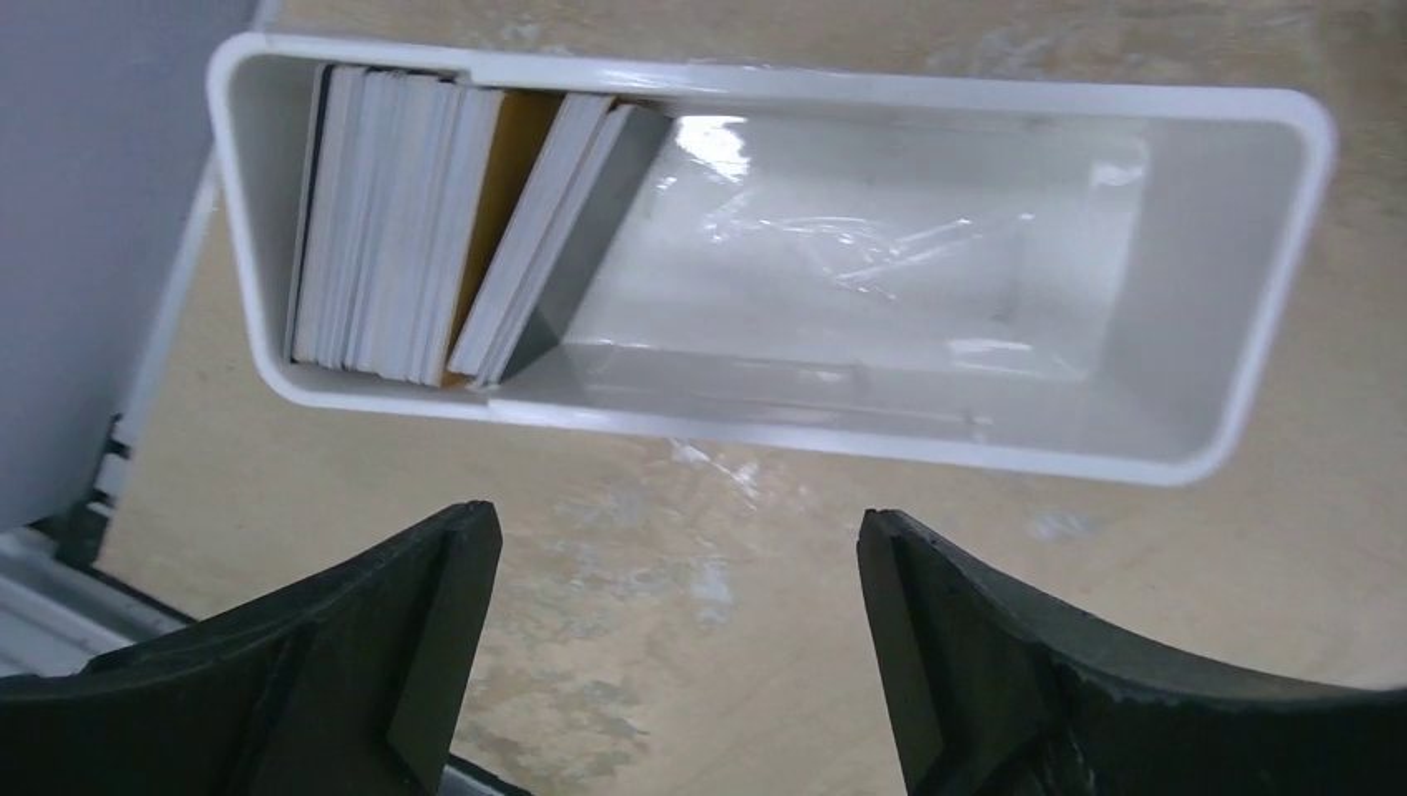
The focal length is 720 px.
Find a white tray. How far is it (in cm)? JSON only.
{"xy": [954, 272], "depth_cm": 23.6}
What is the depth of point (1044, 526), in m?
0.267
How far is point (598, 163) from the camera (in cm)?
18.8
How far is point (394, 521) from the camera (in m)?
0.292
